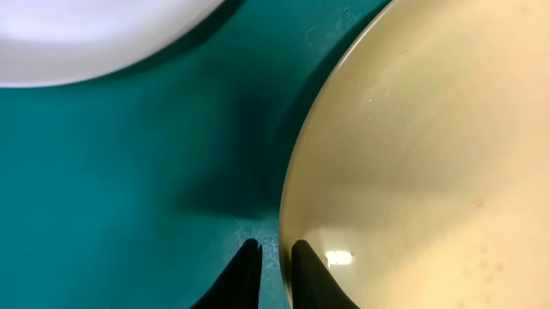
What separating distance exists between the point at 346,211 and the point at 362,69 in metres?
0.05

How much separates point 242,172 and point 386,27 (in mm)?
69

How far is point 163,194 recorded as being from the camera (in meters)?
0.11

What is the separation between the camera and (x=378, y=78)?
0.09m

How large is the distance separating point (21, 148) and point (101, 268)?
56 mm

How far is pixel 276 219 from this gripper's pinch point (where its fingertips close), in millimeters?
17

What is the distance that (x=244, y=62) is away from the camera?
0.10 m

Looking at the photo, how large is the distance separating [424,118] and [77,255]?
143 mm

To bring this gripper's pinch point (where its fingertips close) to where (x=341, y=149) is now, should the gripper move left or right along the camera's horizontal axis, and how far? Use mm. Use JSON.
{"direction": "right", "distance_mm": 24}

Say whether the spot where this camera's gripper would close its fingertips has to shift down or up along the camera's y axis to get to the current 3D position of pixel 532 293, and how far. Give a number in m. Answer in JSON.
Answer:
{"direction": "down", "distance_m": 0.024}

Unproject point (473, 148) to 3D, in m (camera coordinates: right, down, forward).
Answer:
(0.070, -0.003, 0.098)

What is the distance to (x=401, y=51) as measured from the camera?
0.09 metres

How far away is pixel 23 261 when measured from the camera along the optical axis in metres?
0.11

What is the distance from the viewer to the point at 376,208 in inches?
3.99

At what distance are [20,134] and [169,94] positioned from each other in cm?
5.9

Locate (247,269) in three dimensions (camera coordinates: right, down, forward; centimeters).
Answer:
(-0.8, 2.9, 7.1)

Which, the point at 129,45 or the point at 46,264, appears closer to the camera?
the point at 129,45

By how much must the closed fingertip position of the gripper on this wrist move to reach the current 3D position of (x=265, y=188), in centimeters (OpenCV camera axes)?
(-0.3, -2.1, 1.2)

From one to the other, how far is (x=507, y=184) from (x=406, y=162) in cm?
4.1

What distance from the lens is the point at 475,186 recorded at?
0.334 ft

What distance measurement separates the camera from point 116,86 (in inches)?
3.90

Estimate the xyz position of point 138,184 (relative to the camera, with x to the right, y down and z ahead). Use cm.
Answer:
(-5.3, 1.1, 10.7)

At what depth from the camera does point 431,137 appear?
0.10m

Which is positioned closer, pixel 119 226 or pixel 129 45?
pixel 129 45
